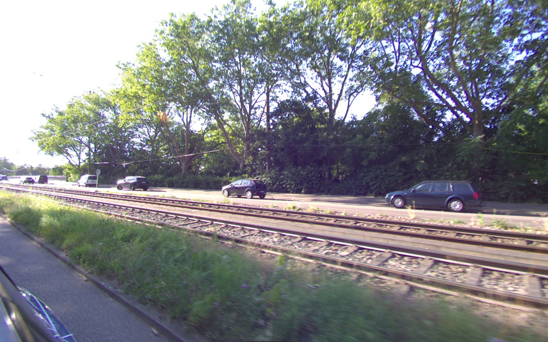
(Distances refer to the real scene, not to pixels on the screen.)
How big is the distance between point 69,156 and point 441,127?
72.5m

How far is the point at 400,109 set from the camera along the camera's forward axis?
20608 mm

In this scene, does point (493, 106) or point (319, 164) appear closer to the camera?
point (493, 106)

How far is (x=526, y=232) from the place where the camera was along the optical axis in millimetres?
6459

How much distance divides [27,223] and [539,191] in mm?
23127

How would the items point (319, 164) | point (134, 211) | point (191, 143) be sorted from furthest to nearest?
point (191, 143), point (319, 164), point (134, 211)

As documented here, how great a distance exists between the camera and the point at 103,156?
53.6 meters

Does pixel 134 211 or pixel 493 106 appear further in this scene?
pixel 493 106

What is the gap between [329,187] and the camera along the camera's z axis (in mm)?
23764

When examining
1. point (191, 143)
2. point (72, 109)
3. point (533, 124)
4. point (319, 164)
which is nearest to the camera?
point (533, 124)

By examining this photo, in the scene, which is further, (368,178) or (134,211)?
(368,178)

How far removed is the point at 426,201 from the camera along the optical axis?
14036 mm

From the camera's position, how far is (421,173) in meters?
20.8

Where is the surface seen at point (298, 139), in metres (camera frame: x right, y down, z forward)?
(2.40, -2.49, 23.63)

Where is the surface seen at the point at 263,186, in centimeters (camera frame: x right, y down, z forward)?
(-52, 120, 2163)

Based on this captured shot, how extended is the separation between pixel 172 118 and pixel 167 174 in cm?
1393

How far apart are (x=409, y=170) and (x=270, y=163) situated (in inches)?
483

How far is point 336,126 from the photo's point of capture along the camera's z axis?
23.7 metres

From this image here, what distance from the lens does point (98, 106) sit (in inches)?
1923

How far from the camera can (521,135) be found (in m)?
15.8

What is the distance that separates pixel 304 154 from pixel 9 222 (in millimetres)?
20017

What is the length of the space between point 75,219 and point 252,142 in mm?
21899

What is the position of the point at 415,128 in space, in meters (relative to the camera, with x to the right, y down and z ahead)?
(10.20, -2.79, 19.96)
